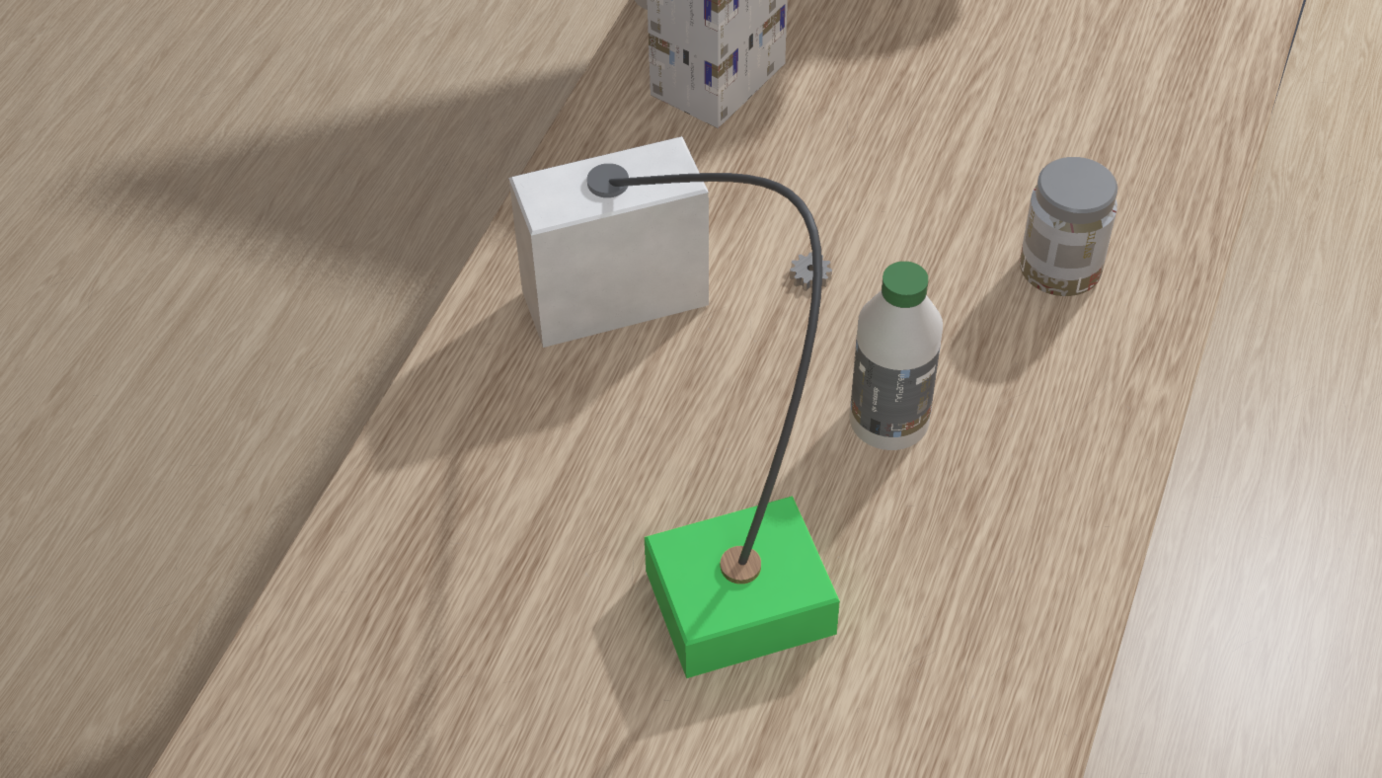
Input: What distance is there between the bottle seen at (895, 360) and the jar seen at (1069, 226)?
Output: roughly 0.6 ft
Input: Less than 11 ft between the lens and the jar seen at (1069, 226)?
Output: yes
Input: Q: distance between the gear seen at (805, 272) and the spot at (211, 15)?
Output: roughly 4.7 ft
